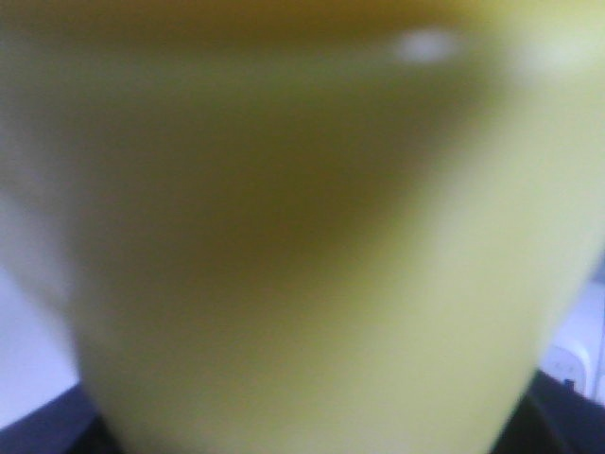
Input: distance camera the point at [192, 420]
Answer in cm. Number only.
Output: 10.8
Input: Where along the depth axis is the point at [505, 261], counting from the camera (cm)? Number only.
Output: 15.6
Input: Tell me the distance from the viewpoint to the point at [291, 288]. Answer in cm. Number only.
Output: 11.8
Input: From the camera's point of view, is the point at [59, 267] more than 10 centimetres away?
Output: Yes
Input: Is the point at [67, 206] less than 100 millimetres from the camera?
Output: No
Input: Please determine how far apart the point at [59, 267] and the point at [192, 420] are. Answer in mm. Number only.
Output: 155
